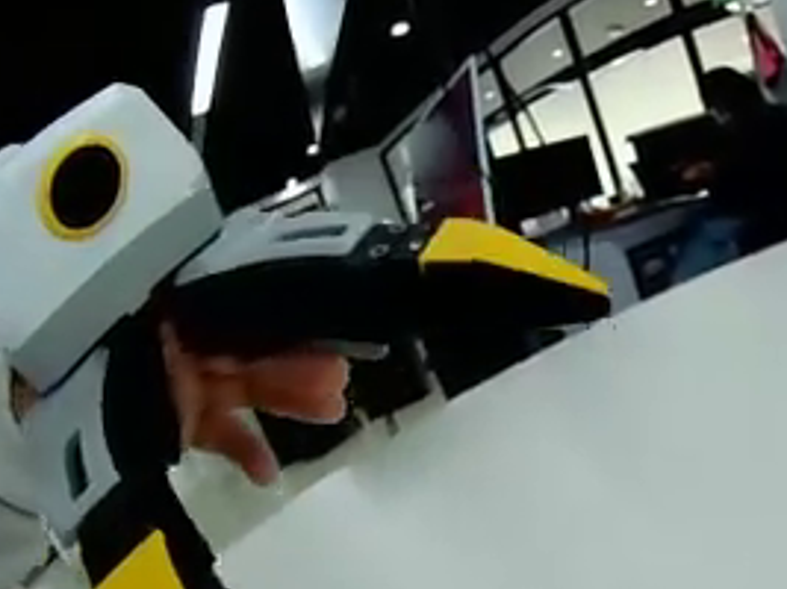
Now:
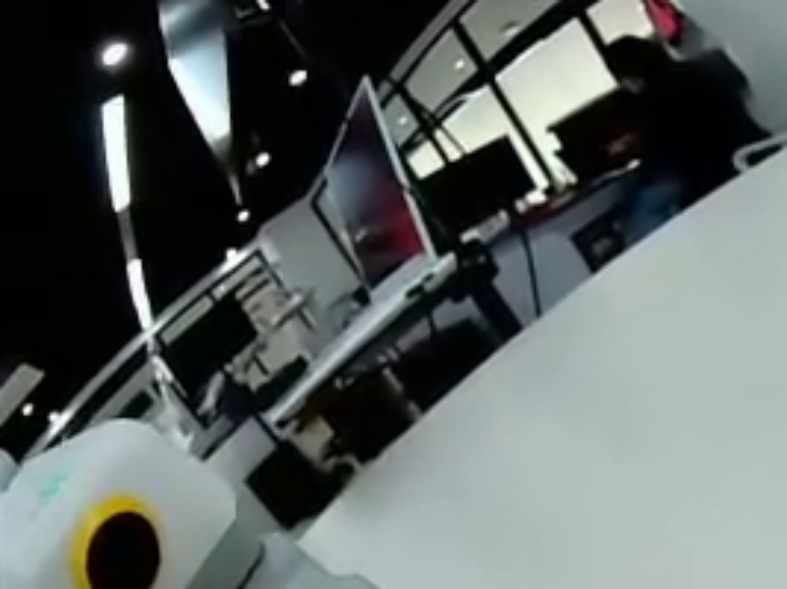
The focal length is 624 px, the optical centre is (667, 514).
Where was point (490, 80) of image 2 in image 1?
[583, 77]
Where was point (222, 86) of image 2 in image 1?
[332, 24]
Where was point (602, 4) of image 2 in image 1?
[709, 28]
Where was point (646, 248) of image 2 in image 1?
[705, 283]
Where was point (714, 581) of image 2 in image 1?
out of view
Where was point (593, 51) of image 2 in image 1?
[690, 73]
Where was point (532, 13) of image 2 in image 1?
[639, 21]
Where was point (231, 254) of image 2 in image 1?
[291, 184]
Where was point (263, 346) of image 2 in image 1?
hidden
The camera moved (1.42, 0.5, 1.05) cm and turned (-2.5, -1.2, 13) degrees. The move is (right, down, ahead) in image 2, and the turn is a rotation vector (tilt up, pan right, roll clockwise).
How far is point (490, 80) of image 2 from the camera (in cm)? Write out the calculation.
Same point in image 1: (583, 77)
Lens distortion: too large to triangulate
Depth by eye ≈ 303.6 cm
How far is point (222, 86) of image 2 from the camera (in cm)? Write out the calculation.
Same point in image 1: (332, 24)
Lens distortion: too large to triangulate
Depth by eye ≈ 38.0 cm
